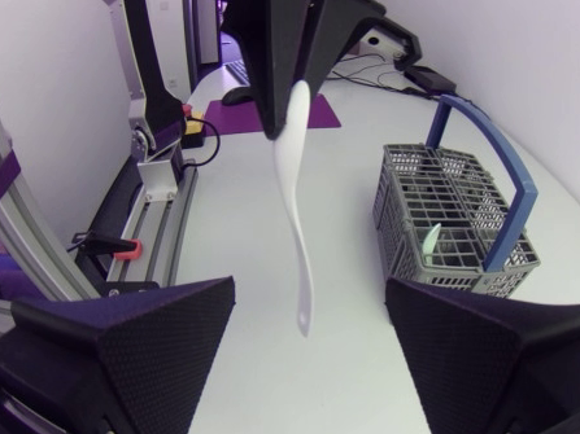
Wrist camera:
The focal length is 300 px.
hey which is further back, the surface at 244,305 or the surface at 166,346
the surface at 244,305
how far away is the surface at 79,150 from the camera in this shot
1428 millimeters
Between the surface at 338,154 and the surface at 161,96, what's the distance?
361 millimeters
